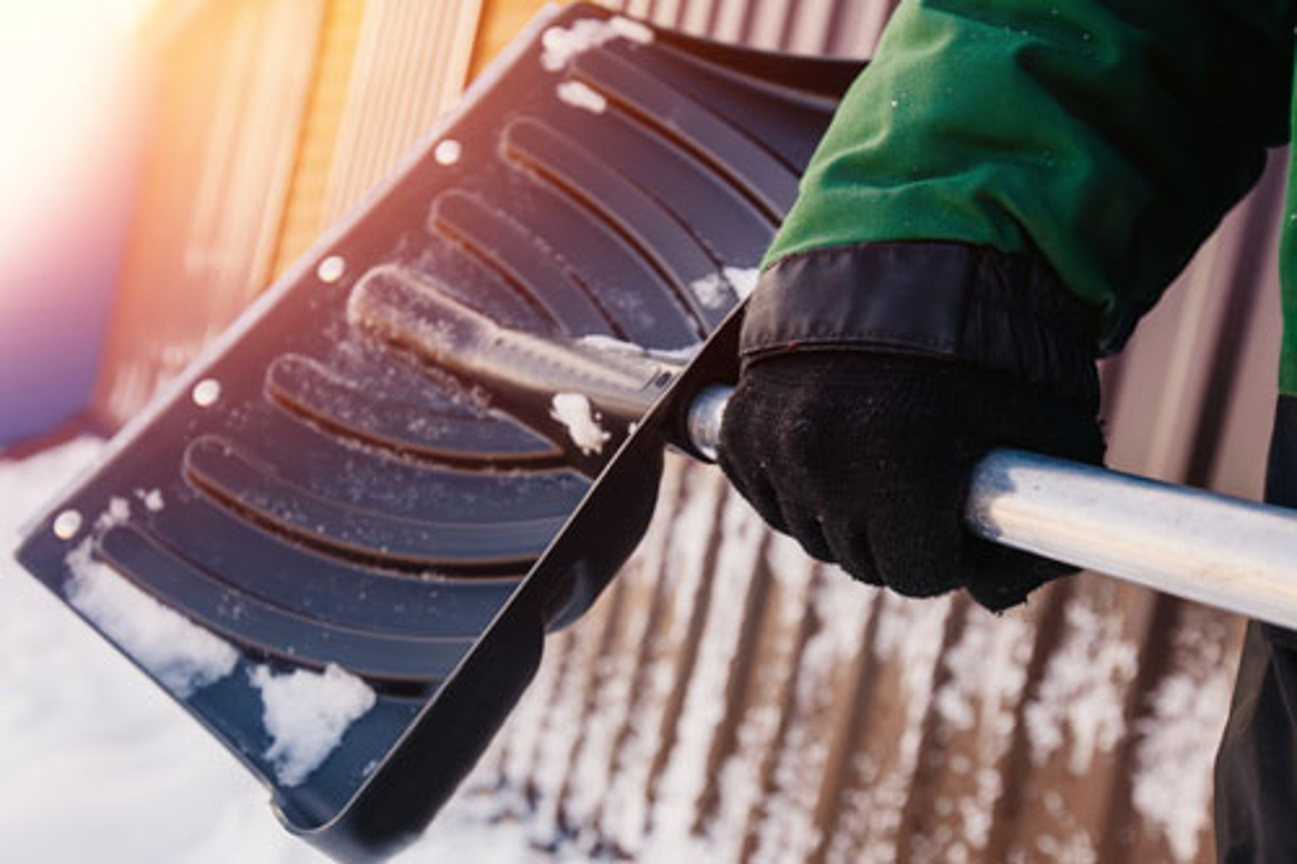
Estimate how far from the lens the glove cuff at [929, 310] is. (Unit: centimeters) 53.3
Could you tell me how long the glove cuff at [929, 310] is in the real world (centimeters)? 10.5
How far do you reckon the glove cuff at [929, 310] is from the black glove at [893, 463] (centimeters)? 4.8
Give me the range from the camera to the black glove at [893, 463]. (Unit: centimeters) 52.8
